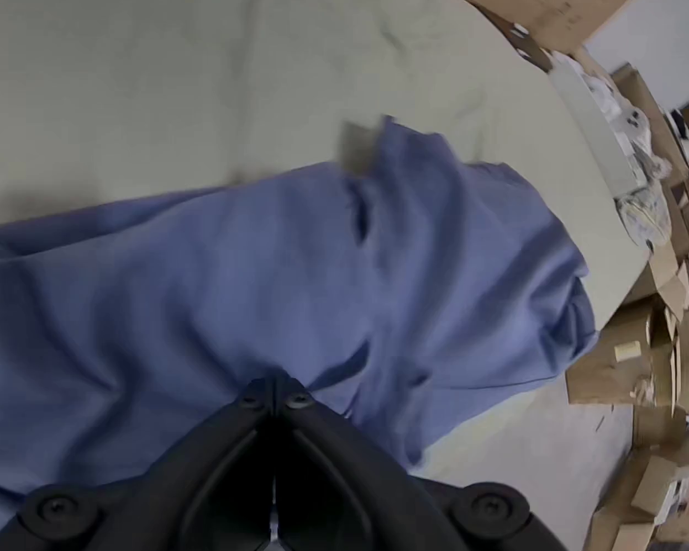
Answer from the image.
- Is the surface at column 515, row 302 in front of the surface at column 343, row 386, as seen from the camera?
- no
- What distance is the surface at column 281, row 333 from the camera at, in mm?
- roughly 121 mm
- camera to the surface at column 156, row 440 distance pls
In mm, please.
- roughly 96 mm
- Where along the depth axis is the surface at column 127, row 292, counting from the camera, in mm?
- roughly 98 mm
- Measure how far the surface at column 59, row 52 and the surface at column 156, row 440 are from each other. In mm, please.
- roughly 249 mm
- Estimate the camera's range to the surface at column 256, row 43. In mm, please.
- roughly 178 mm
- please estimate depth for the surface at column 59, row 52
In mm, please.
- roughly 112 mm
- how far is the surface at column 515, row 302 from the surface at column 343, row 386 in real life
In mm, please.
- roughly 112 mm
